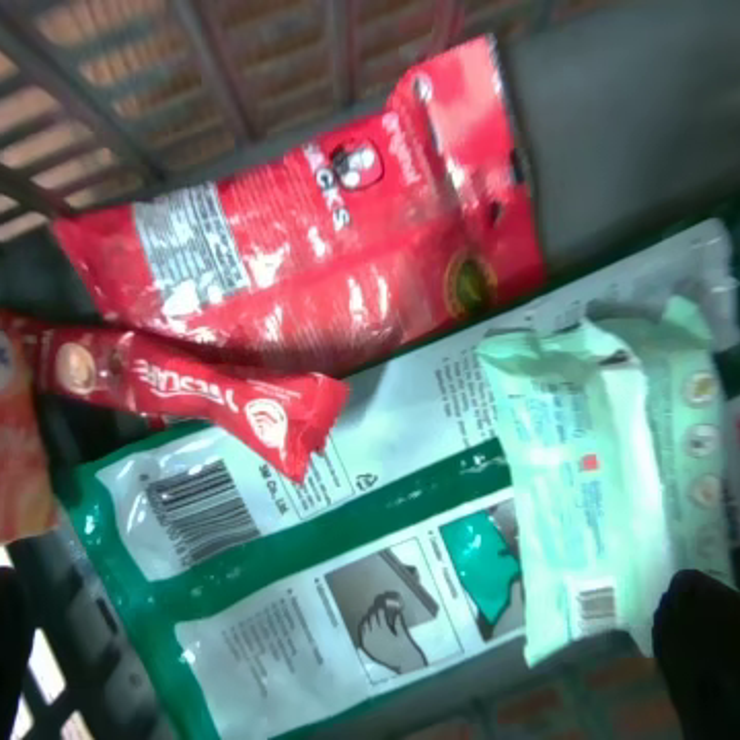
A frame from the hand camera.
Q: Straight-line distance, gripper fingertips to the glare-washed red packet at pixel (107, 366)?
A: around 16.0 cm
Q: How far does the hand have to reach forward to get level with the green packet at pixel (605, 387)?
A: around 12.3 cm
Q: By how much should the gripper move forward to bring its tips level with the red snack packet at pixel (299, 264)?
A: around 14.4 cm
Q: How much left-right adjustment before the fingers are lined up with the green packet at pixel (605, 387)?
A: right: 8.8 cm
Q: Sideways distance, fingertips to the red snack packet at pixel (299, 264)?
A: left: 1.2 cm
